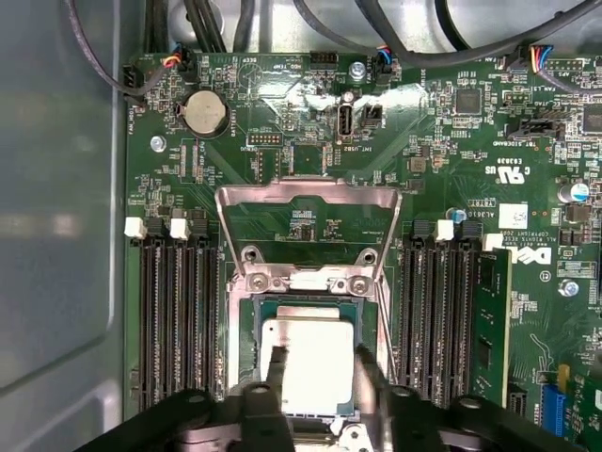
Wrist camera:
Point to a socket. Format: JSON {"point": [253, 316]}
i need the depth for the motherboard at (311, 104)
Give it in m. Format: JSON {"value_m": 0.178}
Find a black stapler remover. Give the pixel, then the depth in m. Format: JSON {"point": null, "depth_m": null}
